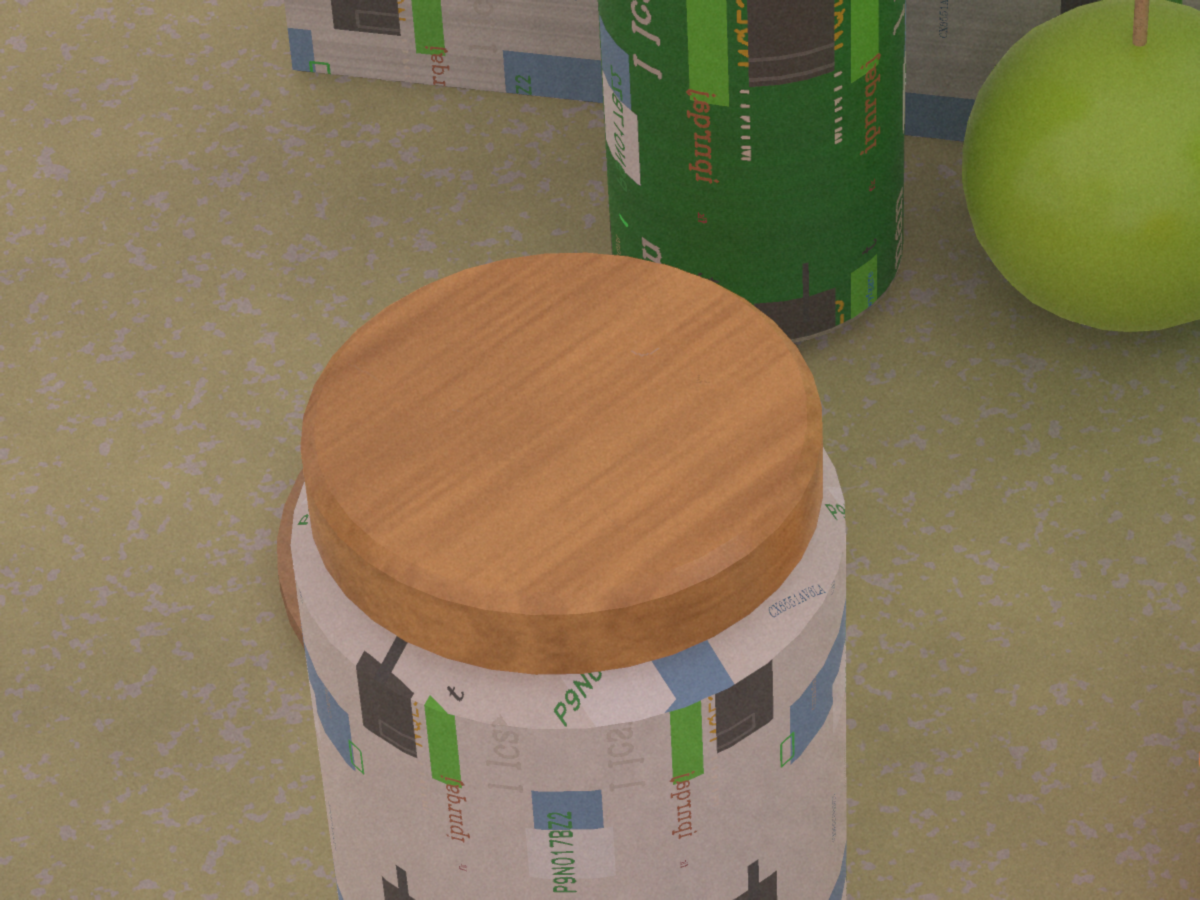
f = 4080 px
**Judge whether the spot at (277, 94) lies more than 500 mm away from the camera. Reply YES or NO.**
YES

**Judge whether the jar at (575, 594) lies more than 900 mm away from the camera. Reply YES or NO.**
NO

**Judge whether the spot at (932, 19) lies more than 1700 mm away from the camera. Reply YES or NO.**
NO

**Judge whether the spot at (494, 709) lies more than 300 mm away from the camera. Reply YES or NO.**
YES

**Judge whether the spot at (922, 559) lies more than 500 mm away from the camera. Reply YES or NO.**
YES

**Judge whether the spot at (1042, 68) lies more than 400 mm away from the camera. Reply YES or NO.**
YES

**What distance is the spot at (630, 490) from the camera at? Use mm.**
Approx. 523 mm

